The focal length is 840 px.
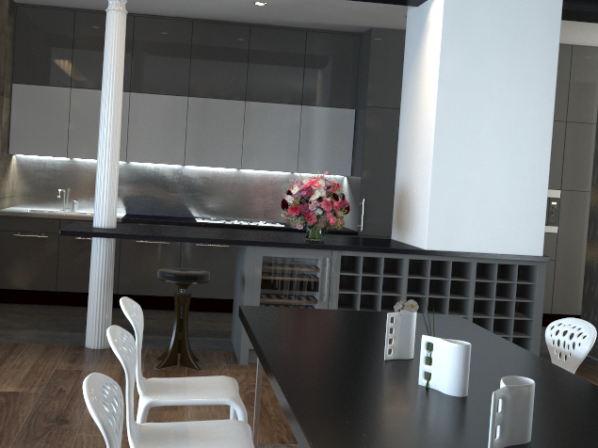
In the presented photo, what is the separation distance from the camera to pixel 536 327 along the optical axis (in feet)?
21.6

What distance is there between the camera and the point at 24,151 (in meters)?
8.42

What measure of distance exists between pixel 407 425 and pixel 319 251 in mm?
3875

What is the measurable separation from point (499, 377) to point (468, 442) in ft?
2.84

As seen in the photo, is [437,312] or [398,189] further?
[398,189]

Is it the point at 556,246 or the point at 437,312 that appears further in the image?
the point at 556,246

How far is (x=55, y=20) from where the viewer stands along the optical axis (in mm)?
8383

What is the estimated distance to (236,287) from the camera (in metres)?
6.87

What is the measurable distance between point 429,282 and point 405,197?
75 cm

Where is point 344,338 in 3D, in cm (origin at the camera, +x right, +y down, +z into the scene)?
(20, 50, 368)

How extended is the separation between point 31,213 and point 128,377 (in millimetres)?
5637

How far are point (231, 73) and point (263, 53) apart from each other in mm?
404

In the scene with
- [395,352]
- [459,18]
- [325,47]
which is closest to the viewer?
[395,352]

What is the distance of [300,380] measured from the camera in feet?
9.40

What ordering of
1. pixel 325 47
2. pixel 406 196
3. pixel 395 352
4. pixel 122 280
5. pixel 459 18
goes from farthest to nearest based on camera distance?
pixel 325 47, pixel 122 280, pixel 406 196, pixel 459 18, pixel 395 352

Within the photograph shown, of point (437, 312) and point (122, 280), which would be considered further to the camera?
point (122, 280)

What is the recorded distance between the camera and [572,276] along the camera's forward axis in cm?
897

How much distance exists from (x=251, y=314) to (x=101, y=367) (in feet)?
7.04

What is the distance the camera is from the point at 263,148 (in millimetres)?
8800

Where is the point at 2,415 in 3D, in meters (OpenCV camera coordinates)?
(-1.64, 1.06, 4.60)

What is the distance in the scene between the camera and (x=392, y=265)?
21.9 feet

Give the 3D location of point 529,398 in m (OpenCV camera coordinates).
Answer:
(0.63, 0.48, 2.33)

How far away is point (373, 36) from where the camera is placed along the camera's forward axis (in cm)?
847
